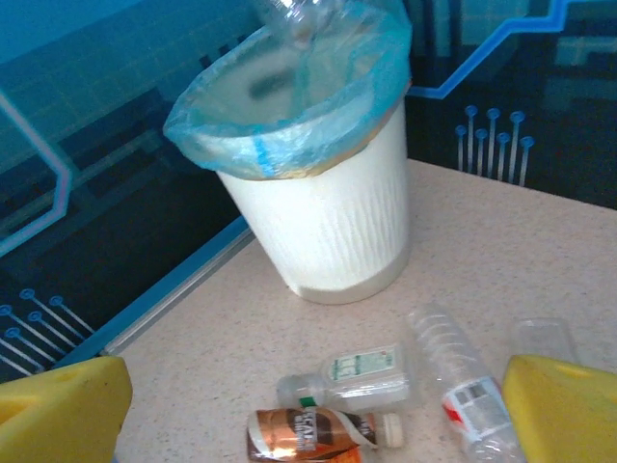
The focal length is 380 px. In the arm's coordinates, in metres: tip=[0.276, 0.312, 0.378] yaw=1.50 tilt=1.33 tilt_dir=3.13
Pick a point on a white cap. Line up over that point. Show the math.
White cap: pixel (296, 390)
Going straight down, the gripper lands: below the picture
Gap right in the picture ≈ -0.107 m
Gap up in the picture ≈ 0.172 m
Picture right, in the arm's axes = (cos(yaw), sin(yaw)) = (cos(1.50), sin(1.50)) = (0.071, 0.997)
Picture up, in the arm's axes = (-sin(yaw), cos(yaw)) = (-0.997, 0.071)
Move = gap right × picture right + gap up × picture up = -0.107 × (0.071, 0.997) + 0.172 × (-0.997, 0.071) = (-0.179, -0.094) m
New position = tip + move = (0.276, 0.312) + (-0.179, -0.094) = (0.097, 0.218) m
Length of the move = √((-0.179)² + (-0.094)²) = 0.202 m
Lined up to begin with (within 0.02 m)? 0.202 ≥ 0.02, so no
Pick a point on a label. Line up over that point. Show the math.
Label: pixel (362, 364)
Going straight down, the gripper lands: below the picture
Gap right in the picture ≈ -0.024 m
Gap up in the picture ≈ 0.179 m
Picture right, in the arm's axes = (cos(yaw), sin(yaw)) = (cos(1.50), sin(1.50)) = (0.071, 0.997)
Picture up, in the arm's axes = (-sin(yaw), cos(yaw)) = (-0.997, 0.071)
Move = gap right × picture right + gap up × picture up = -0.024 × (0.071, 0.997) + 0.179 × (-0.997, 0.071) = (-0.180, -0.011) m
New position = tip + move = (0.276, 0.312) + (-0.180, -0.011) = (0.096, 0.301) m
Length of the move = √((-0.180)² + (-0.011)²) = 0.180 m
Lined up to begin with (within 0.02 m)? 0.180 ≥ 0.02, so no
